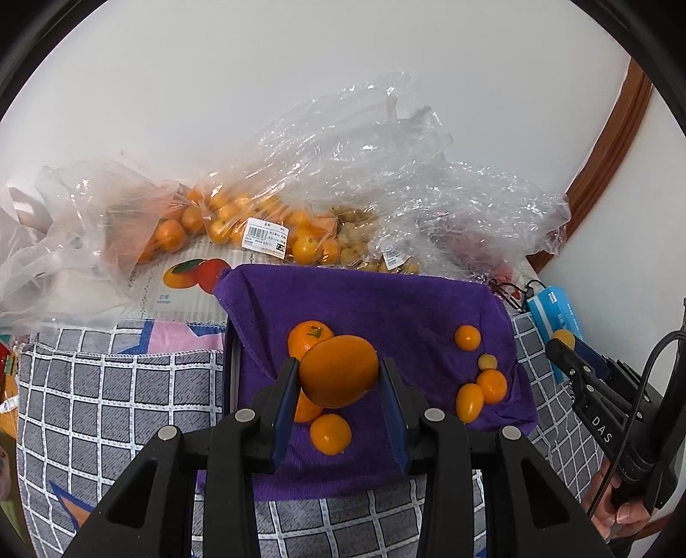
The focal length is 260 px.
Q1. how far away is the purple towel near (386, 309) from the camera in this shot
A1. The camera is 0.299 meters from the purple towel near (386, 309).

Q2. From the camera's point of view, is the point at (440, 422) more than 0.2 meters away?
A2. nope

Q3. Of the two, the point at (278, 89) and the point at (535, 153), which one is farther back?
A3. Probably the point at (535, 153).

Q4. which of the point at (264, 302) and the point at (219, 509) does the camera see from farther away
A4. I think the point at (264, 302).

Q5. distance from camera to the point at (276, 309)?
A5. The depth is 0.258 meters.

Q6. From the camera, how far is the point at (334, 144)?
A6. That's 0.255 meters.

